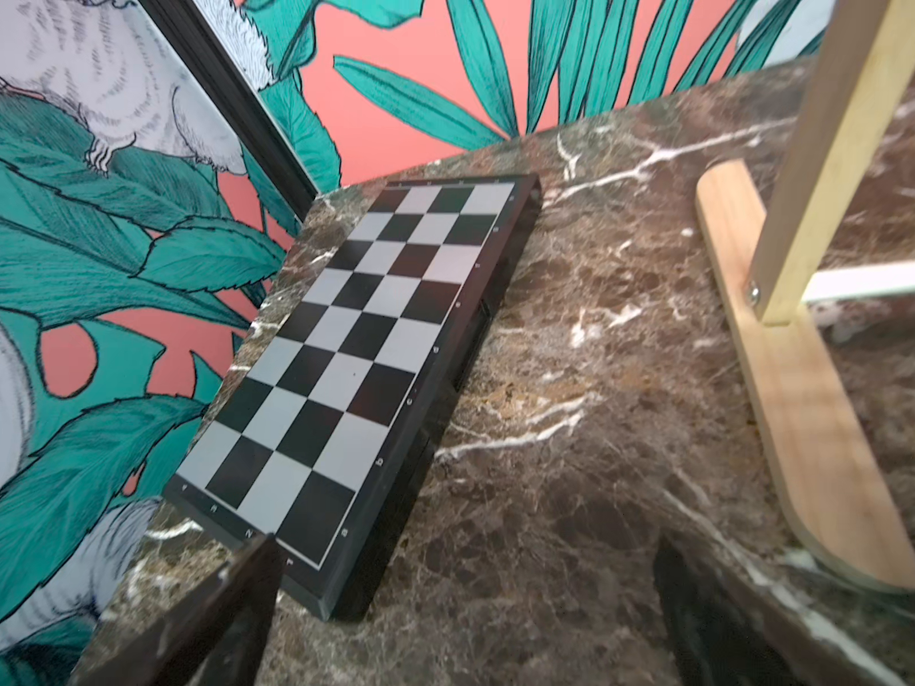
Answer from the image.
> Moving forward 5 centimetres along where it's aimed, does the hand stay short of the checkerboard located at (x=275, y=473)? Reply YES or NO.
YES
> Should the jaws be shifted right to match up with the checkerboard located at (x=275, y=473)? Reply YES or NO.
NO
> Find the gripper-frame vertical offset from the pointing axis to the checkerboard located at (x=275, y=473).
down 6.8 centimetres
